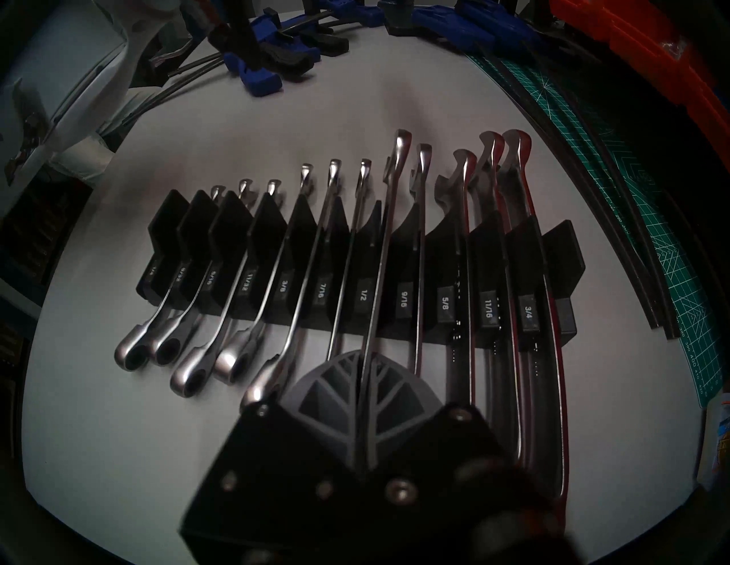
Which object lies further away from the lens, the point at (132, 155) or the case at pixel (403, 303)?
The point at (132, 155)
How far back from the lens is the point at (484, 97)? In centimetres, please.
Roughly 25.0 centimetres
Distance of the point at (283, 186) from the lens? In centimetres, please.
Roughly 19.2 centimetres
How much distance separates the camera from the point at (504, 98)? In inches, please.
Roughly 9.9 inches
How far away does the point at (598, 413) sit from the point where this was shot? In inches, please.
Roughly 4.4 inches
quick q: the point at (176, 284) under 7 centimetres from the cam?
No
